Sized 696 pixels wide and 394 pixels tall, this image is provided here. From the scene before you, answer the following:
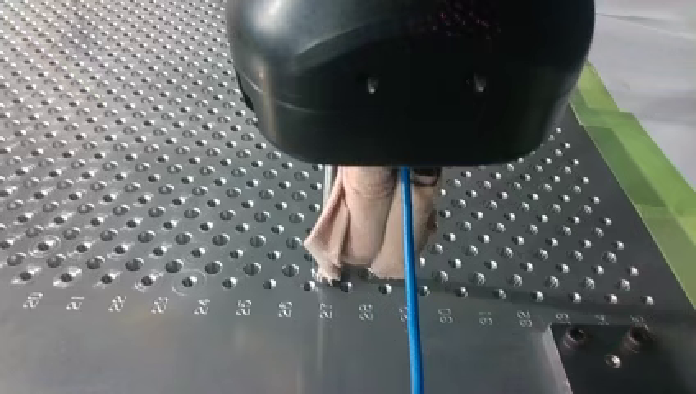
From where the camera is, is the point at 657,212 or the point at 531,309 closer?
the point at 531,309

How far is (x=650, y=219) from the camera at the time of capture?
31.8 cm

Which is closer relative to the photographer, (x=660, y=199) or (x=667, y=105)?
(x=660, y=199)

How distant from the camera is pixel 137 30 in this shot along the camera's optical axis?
1.540 feet

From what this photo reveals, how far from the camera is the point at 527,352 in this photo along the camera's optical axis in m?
0.24

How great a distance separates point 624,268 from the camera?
0.28 m

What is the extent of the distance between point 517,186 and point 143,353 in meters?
0.25

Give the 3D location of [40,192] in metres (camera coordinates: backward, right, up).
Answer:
(-0.298, -0.187, 0.012)

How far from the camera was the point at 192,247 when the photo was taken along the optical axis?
0.27 m

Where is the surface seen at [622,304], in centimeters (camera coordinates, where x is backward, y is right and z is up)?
(-26.5, 14.3, -4.9)

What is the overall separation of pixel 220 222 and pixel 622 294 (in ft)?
0.74

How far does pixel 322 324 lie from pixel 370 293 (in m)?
0.03

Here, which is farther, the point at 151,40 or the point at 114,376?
the point at 151,40

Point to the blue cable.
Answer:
(411, 327)

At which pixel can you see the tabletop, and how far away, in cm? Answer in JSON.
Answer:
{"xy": [123, 164], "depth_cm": 32.1}

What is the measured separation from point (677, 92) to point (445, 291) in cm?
35.1

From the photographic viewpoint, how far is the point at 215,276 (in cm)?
26.0

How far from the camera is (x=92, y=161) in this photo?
0.32 m

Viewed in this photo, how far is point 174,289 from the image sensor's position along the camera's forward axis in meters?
0.25
